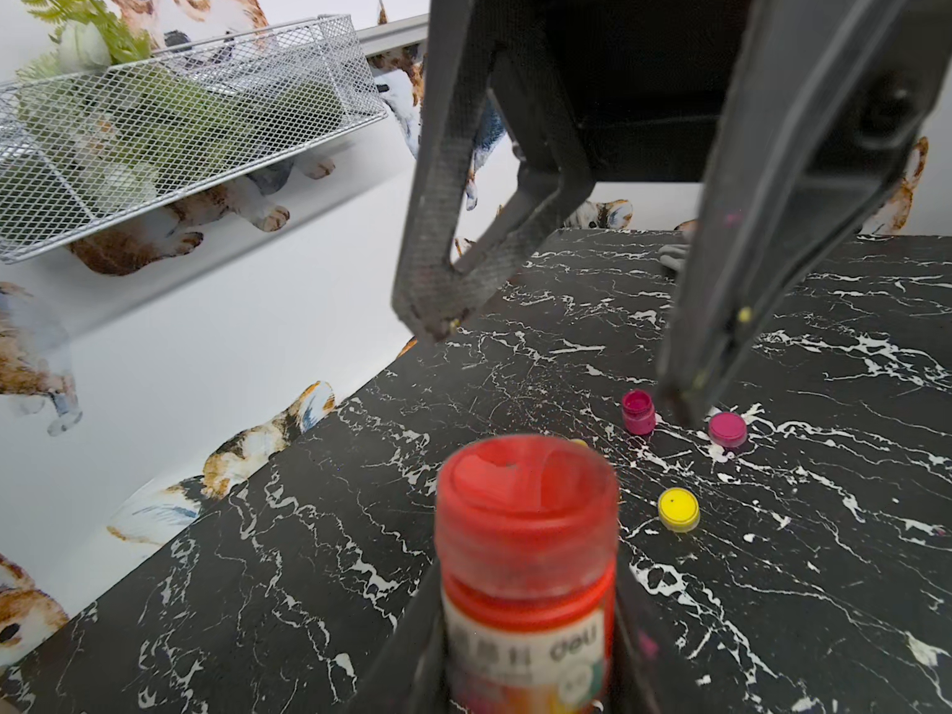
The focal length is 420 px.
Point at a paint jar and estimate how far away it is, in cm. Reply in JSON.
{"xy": [527, 524], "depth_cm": 6.5}
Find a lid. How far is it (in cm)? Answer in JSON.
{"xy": [676, 503], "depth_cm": 35.8}
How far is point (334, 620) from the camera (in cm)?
37.2
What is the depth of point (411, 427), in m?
0.553
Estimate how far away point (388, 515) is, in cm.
44.7
